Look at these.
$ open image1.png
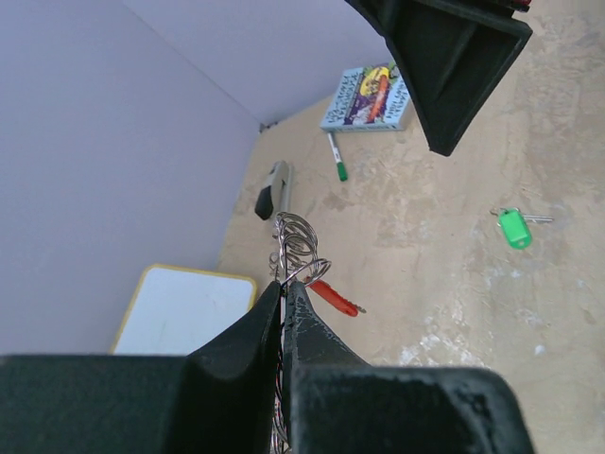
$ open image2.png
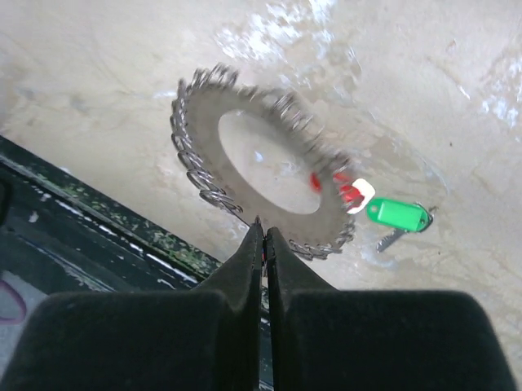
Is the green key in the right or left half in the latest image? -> Right.
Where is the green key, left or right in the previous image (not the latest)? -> Right.
